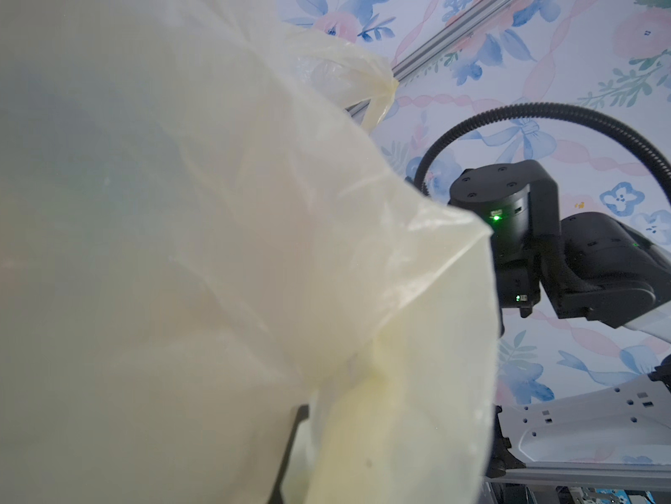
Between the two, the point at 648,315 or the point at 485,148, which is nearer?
the point at 648,315

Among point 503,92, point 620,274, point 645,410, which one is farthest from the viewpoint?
point 503,92

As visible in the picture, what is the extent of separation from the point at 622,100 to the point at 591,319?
2.090 feet

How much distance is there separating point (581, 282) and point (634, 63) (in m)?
0.670

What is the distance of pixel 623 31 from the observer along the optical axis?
2.038 feet

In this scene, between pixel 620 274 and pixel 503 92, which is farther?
pixel 503 92

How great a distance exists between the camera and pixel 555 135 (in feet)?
2.227

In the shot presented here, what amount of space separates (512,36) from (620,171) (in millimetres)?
372

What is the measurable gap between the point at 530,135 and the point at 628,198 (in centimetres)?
22.4

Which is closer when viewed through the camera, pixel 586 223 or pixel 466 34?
pixel 586 223

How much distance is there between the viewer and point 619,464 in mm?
649

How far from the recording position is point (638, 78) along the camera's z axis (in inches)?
24.16

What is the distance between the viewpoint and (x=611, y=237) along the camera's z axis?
0.805 ft

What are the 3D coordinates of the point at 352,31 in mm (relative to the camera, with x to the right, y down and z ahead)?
(34, -455, 637)

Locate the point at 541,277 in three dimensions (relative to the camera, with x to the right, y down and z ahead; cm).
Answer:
(17.8, 2.1, 25.6)

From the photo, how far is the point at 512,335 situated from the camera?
28.97 inches

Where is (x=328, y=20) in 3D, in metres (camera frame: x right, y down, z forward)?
(-0.017, -0.443, 0.588)

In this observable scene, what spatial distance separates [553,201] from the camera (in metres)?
0.220

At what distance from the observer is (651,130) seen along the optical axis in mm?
608

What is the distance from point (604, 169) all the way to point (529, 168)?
1.962ft

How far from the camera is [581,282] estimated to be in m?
0.234

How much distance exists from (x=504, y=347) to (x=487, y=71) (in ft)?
2.133

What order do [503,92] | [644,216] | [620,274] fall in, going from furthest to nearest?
1. [503,92]
2. [644,216]
3. [620,274]
